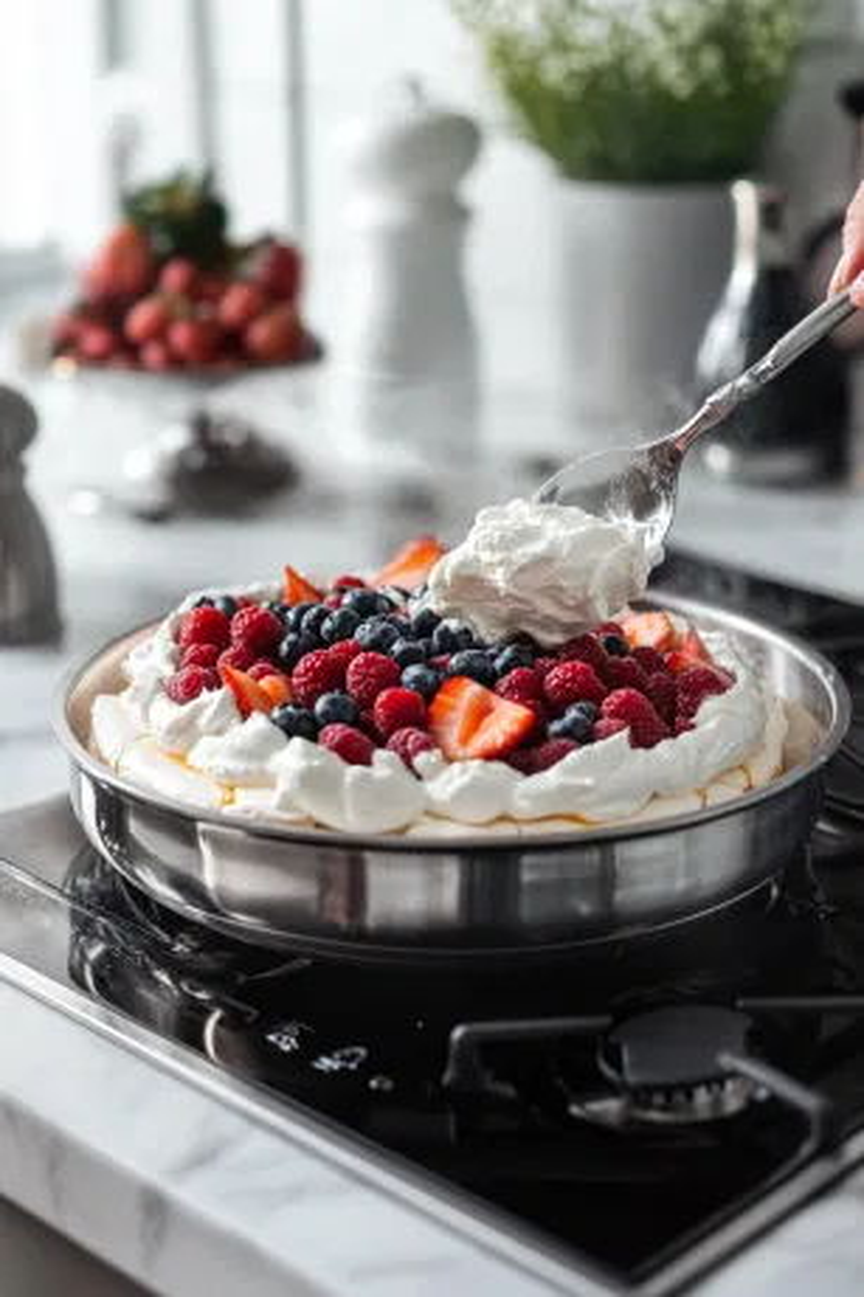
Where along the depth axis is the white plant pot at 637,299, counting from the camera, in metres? 1.807 m
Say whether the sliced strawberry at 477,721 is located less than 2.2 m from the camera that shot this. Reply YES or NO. YES
